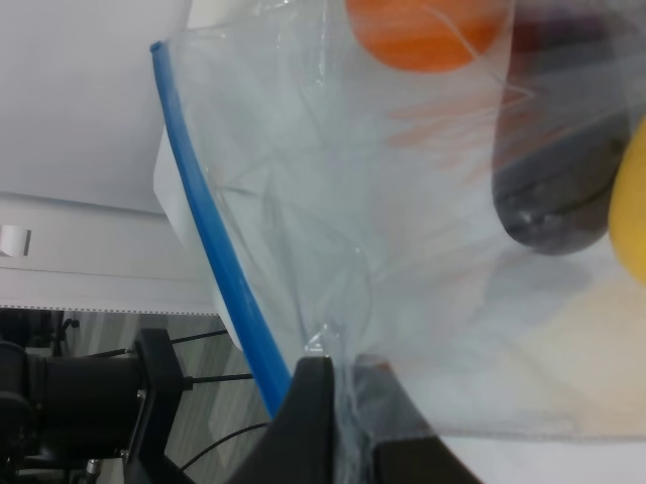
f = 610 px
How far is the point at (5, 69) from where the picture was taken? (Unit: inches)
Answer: Relative to the camera, the point at (5, 69) sits at a depth of 30 in.
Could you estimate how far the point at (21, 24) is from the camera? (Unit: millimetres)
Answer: From where the picture was taken, the point at (21, 24) is about 725 mm away.
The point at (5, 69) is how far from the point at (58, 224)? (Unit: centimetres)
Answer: The point at (58, 224) and the point at (5, 69) are 66 cm apart.
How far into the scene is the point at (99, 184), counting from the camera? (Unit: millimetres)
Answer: Measured from the camera, the point at (99, 184) is 963 mm away.
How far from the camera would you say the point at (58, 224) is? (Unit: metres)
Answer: The z-distance from the camera to the point at (58, 224) is 1.37 m.
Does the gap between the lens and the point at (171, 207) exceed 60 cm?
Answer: yes
